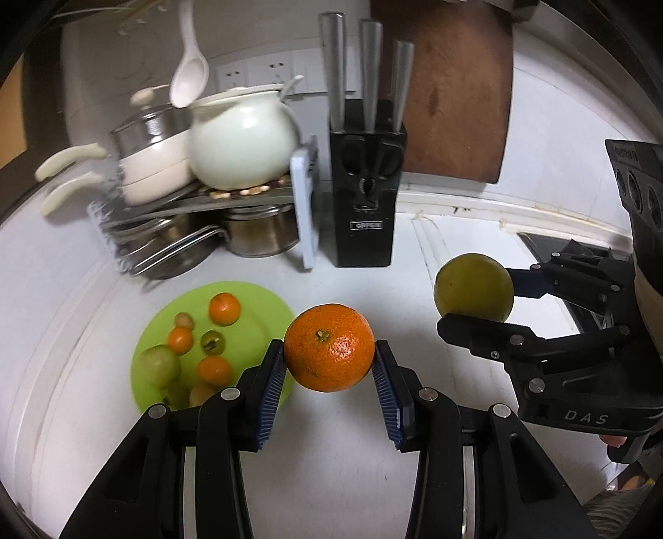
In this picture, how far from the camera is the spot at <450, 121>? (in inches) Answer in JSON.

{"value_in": 13.5}

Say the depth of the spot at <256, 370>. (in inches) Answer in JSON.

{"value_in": 3.7}

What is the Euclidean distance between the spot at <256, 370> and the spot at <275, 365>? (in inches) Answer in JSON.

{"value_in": 0.3}

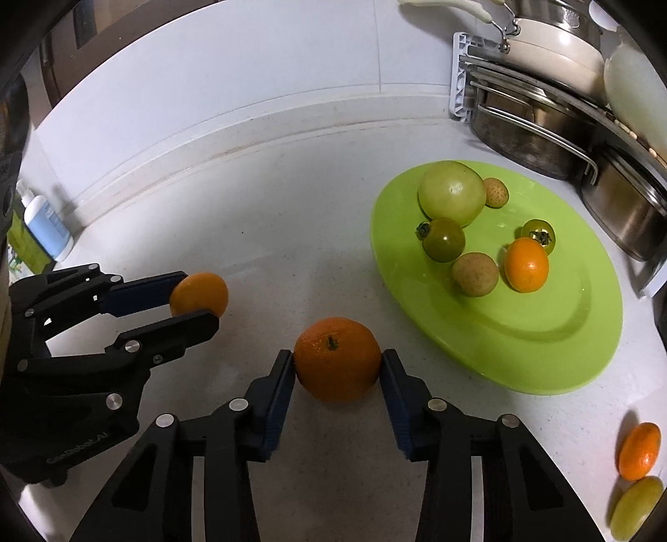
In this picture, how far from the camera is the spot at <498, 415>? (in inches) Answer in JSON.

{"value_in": 4.1}

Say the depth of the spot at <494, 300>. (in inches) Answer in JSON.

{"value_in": 5.5}

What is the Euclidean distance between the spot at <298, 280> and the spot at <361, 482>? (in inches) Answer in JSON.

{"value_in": 5.0}

